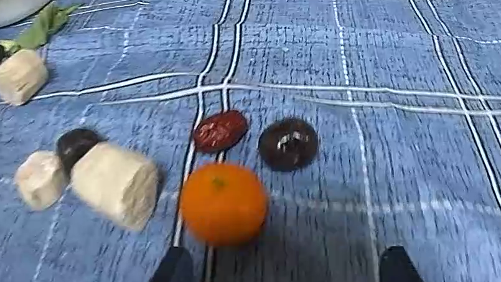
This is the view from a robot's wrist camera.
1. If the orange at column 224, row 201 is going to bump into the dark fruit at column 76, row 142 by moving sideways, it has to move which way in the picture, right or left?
Left
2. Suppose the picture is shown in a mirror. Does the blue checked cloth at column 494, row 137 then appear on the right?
No
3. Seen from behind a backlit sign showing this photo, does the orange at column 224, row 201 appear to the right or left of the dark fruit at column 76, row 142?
Left
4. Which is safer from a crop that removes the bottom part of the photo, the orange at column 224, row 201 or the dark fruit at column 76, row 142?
The dark fruit
